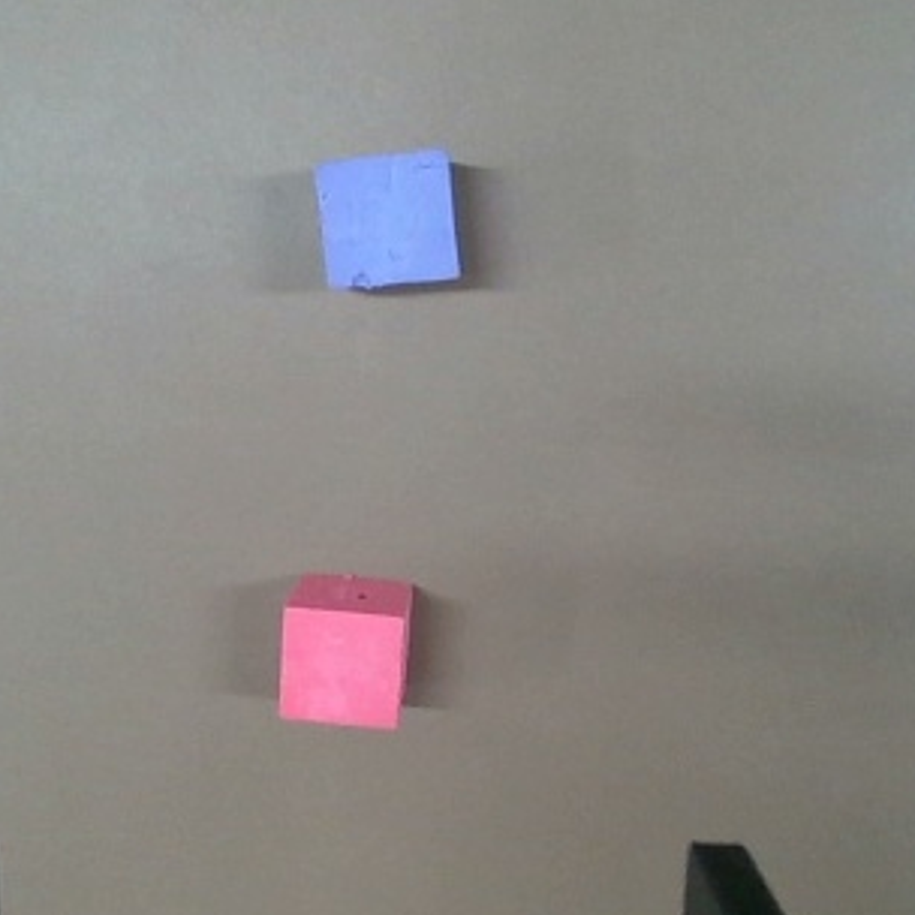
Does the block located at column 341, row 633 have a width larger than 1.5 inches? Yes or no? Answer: yes
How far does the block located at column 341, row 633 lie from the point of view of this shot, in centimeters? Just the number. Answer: 57.4
